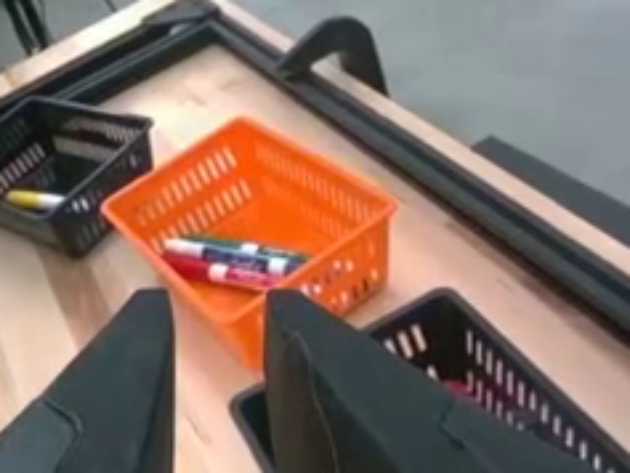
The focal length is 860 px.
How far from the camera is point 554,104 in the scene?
2.052 meters

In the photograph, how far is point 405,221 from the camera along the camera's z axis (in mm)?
528

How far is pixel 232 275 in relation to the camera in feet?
1.670

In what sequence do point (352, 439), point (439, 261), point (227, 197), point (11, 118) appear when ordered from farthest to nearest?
point (11, 118)
point (227, 197)
point (439, 261)
point (352, 439)

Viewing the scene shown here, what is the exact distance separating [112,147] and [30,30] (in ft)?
3.220

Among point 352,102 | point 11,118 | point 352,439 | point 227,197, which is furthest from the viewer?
point 11,118

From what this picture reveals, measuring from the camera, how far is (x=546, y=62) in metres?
2.188

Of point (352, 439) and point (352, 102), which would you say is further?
point (352, 102)

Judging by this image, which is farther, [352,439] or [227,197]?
[227,197]

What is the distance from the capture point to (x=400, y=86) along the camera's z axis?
2265mm

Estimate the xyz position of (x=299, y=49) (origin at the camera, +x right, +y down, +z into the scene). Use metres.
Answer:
(-0.013, -0.142, 0.656)

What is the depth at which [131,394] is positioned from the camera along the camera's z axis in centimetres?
7.6

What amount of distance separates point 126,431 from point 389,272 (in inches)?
17.07

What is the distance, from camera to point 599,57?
2152 millimetres

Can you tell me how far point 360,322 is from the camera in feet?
1.558

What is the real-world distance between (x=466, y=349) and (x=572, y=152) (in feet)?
5.243

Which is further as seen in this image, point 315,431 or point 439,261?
point 439,261

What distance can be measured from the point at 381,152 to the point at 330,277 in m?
0.141

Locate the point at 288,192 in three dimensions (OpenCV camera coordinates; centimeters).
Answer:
(-1.8, -2.7, 54.4)

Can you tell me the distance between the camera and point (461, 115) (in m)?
2.112

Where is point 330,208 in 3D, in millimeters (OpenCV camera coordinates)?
(7, -17, 511)

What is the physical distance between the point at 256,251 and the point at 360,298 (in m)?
0.073

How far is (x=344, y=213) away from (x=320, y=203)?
0.023 metres
